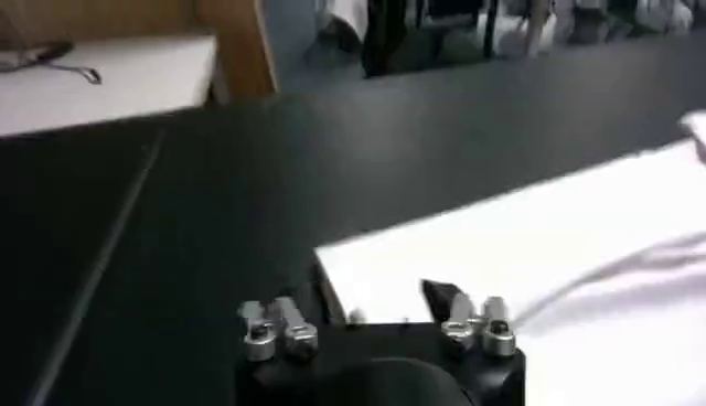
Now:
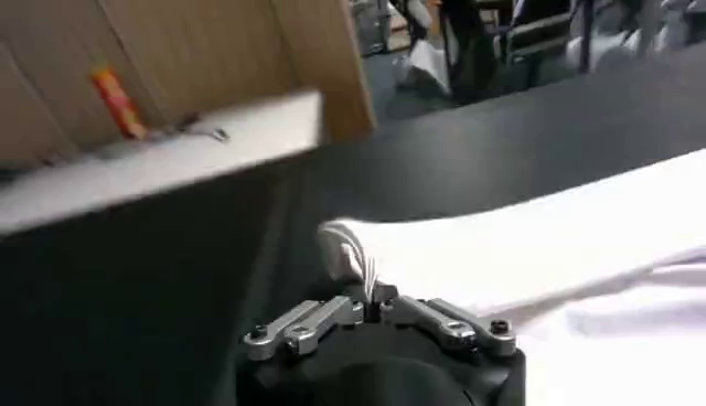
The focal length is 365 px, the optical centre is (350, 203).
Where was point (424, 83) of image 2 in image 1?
[344, 34]
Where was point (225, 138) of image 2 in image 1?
[97, 78]
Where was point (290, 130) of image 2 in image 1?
[173, 81]
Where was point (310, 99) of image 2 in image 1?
[203, 47]
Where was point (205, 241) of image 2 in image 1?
[52, 202]
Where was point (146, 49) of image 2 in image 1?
out of view
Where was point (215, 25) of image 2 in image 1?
out of view
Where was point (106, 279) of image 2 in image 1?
out of view
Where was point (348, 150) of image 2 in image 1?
[223, 115]
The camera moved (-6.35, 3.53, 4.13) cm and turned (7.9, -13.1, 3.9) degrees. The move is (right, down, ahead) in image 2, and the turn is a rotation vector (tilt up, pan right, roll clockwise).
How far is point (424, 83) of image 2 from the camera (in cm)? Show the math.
Match in image 1: (344, 34)
Lens distortion: small
With the camera's turn undone = (344, 34) rotated by (-7.9, 13.1, -3.9) degrees = (417, 87)
Parallax in x = 417 - 424 = -7 px, too small to triangulate
Depth ~ 368.9 cm
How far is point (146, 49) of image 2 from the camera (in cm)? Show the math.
Match in image 1: out of view, so can't triangulate
Depth ~ 118.9 cm
